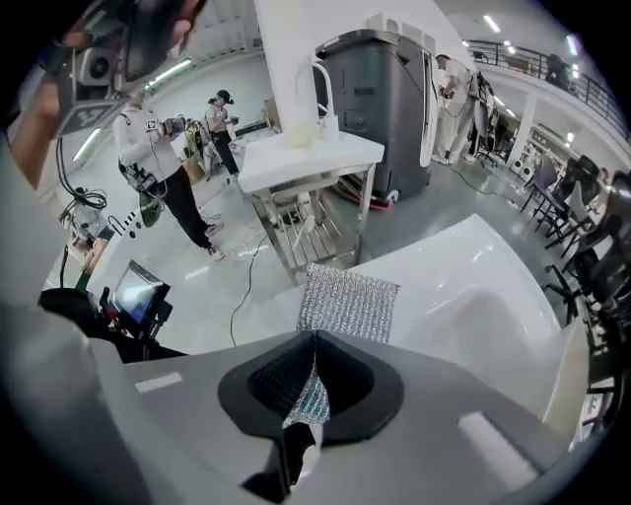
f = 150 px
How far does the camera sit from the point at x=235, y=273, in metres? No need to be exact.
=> 1.10 m
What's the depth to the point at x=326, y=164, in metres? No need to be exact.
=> 0.41 m
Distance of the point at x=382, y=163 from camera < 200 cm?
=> yes
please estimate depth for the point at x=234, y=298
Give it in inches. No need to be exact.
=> 39 in
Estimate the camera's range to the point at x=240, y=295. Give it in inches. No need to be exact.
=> 39 in
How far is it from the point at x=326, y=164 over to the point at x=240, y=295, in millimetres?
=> 1011 mm
